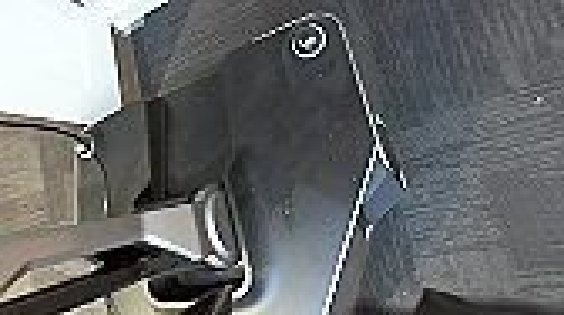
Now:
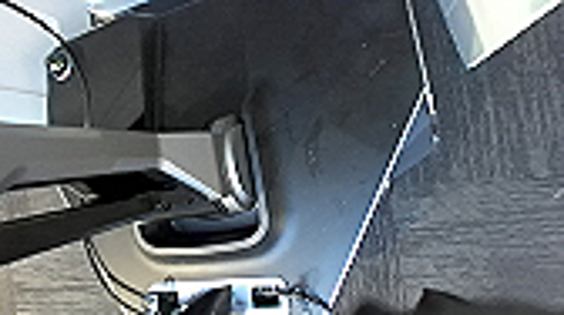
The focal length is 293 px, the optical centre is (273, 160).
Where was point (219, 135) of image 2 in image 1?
[201, 203]
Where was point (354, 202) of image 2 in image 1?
[325, 252]
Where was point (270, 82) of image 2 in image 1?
[249, 148]
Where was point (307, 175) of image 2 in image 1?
[284, 229]
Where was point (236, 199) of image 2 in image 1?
[219, 257]
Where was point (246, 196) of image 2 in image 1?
[228, 252]
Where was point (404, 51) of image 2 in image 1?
[355, 114]
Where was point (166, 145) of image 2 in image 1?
[149, 222]
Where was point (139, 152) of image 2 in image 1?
[124, 229]
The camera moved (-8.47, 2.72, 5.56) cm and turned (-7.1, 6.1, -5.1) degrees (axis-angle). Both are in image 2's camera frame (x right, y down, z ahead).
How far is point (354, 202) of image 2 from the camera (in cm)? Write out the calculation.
Same point in image 1: (325, 252)
Lens distortion: small
Corrected for the turn = (325, 252) rotated by (7.1, -6.1, 5.1) degrees = (286, 215)
Shift in x = 286 - 354 = -68 px
Pixels from centre = 286 - 273 = 13 px
Depth = (focal length * move right - pixels from centre * move ahead) / shift = (293 * (-8.47) - 13 * 5.56) / (-68) = (-2481.71 - 72.28) / (-68) = -2553.99 / (-68) = 37.6 cm
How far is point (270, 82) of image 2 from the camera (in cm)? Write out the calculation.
Same point in image 1: (249, 148)
Lens distortion: small
Corrected for the turn = (249, 148) rotated by (7.1, -6.1, 5.1) degrees = (220, 107)
Shift in x = 220 - 270 = -50 px
Pixels from centre = 220 - 273 = -53 px
Depth = (focal length * move right - pixels from centre * move ahead) / shift = (293 * (-8.47) - (-53) * 5.56) / (-50) = (-2481.71 - (-294.68)) / (-50) = -2187.03 / (-50) = 43.7 cm
